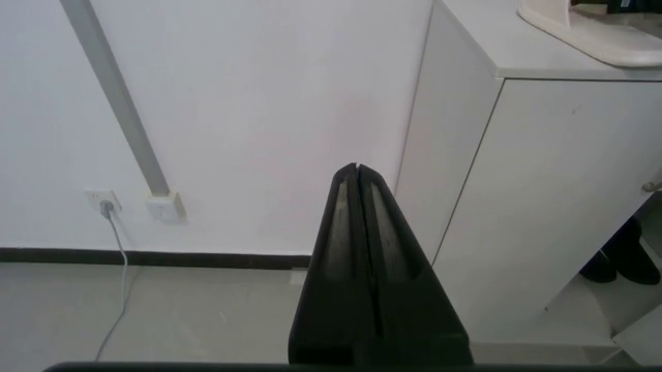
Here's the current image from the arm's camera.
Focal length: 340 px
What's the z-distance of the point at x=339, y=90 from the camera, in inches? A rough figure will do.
23
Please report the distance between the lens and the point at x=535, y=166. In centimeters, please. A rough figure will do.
35
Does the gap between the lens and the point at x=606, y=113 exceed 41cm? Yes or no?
no
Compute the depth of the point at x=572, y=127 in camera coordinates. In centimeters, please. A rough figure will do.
32
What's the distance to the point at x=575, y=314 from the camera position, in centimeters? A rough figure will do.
74
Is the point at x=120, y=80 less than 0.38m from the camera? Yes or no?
no
